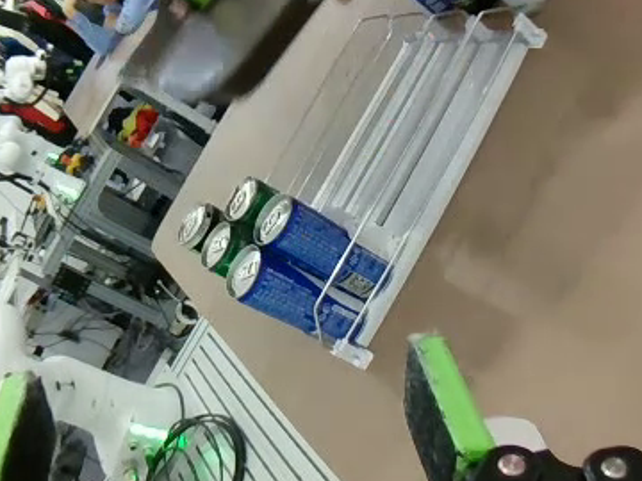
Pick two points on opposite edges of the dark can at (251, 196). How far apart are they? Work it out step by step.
True size: about 4.3 cm
Edge pixels: (236, 219), (261, 183)
Apparent size = sqrt((261 - 236)^2 + (219 - 183)^2) = 44 px
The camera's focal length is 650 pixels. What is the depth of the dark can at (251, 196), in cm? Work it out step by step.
Distance = focal length * true size / apparent size = 650 * 4.3 / 44 = 63.5 cm
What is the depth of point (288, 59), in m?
1.12
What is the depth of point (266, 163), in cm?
98.7
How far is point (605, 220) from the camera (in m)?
0.45
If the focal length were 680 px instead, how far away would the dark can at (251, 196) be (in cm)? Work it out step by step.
Distance = focal length * true size / apparent size = 680 * 4.3 / 44 = 66.5 cm
